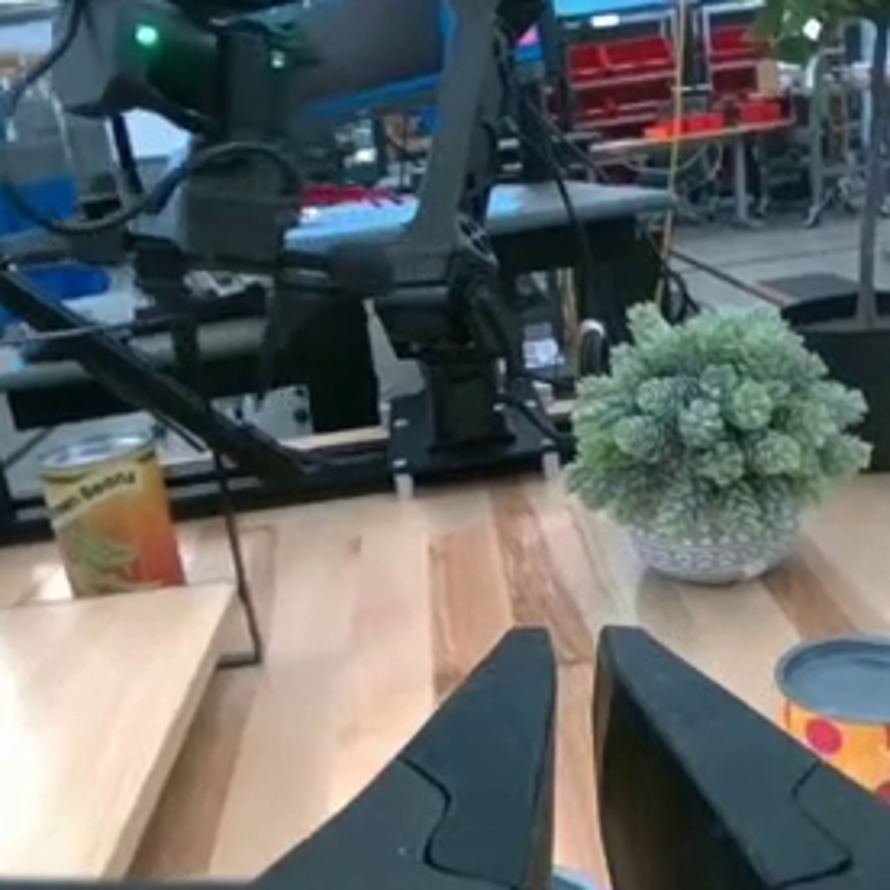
1. Is the small succulent at pixel (711, 424) narrow enough to fit in a gripper that opens to 0.062 m? Return JSON.
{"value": false}
2. Which way sideways should the small succulent at pixel (711, 424) move so that it sits halfway across the photo horizontally? Return JSON.
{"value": "left"}
